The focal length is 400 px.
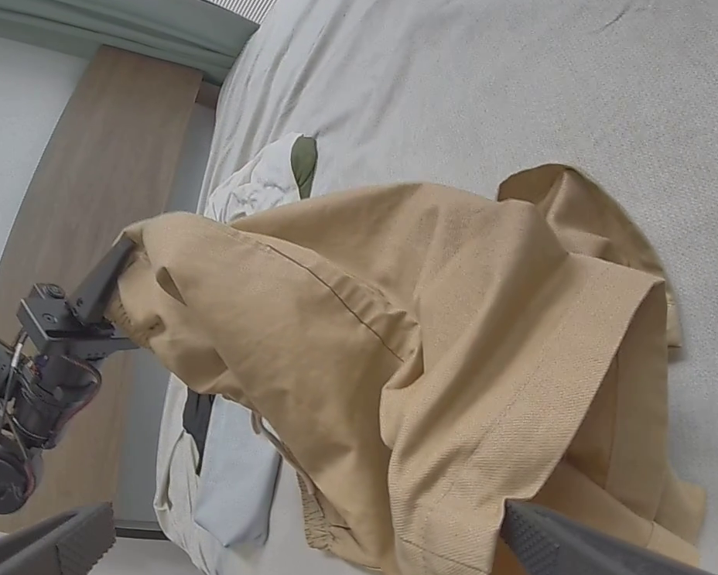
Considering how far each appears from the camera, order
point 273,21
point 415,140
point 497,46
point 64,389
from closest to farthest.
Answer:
point 64,389 < point 497,46 < point 415,140 < point 273,21

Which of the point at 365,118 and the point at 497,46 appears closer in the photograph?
the point at 497,46

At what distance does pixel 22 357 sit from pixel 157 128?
1096 mm

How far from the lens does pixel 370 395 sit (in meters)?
0.195

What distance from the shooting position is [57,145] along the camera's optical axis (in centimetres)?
93.0

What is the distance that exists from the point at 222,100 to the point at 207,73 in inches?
8.09

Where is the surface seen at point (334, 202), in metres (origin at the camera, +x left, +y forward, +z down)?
(0.017, 0.288, -0.061)

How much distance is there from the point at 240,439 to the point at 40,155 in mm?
1077

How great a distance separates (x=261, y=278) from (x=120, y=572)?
108.6 cm

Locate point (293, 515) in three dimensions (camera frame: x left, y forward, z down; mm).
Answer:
(62, 367, 231)

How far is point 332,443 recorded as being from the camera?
0.610 feet

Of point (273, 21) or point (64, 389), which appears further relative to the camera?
point (273, 21)

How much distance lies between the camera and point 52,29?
97.9 cm

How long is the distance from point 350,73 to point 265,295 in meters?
0.424

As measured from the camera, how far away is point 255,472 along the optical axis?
42.0 cm

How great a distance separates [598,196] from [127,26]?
4.790 ft

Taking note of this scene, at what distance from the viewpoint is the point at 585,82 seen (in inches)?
9.07

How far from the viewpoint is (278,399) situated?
186mm

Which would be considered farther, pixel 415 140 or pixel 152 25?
pixel 152 25

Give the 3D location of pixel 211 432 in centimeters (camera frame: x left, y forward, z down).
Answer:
(20.0, 50.5, 19.9)

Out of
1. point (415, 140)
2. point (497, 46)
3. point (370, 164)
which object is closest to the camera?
point (497, 46)

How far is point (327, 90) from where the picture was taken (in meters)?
0.551

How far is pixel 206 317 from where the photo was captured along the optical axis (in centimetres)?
18.8
